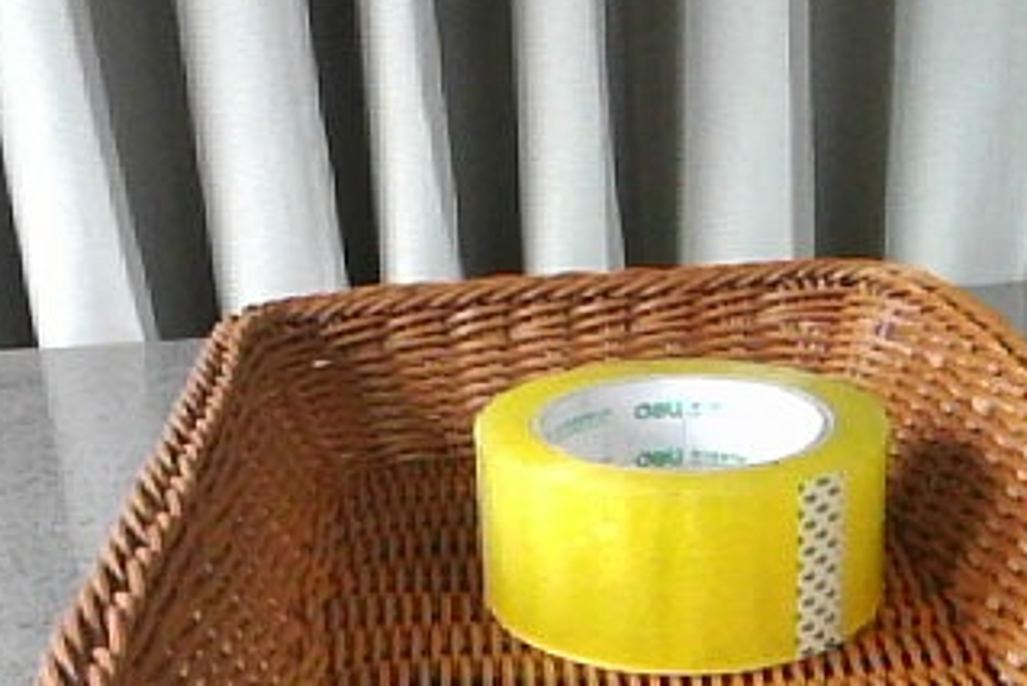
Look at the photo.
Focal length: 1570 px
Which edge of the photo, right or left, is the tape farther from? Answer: Left.
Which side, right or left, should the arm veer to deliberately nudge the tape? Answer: Right.
